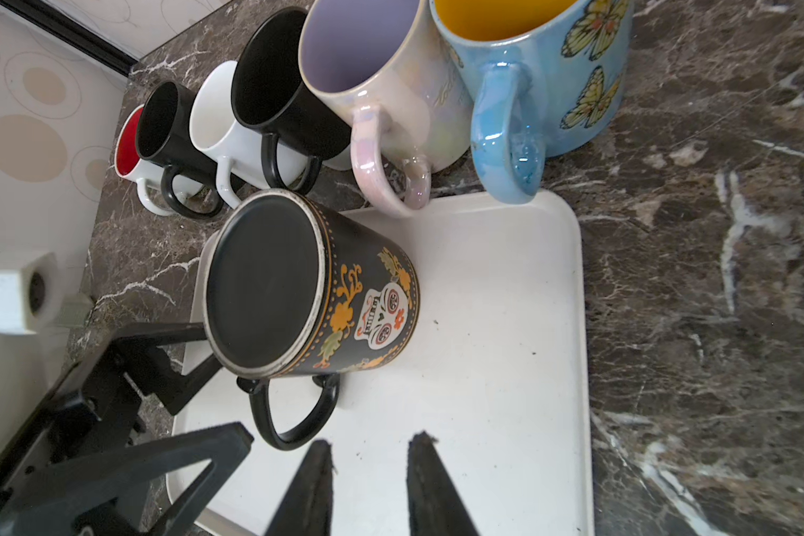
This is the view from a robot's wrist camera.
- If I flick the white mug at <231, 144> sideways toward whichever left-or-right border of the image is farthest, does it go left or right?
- right
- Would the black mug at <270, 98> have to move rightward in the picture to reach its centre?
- yes
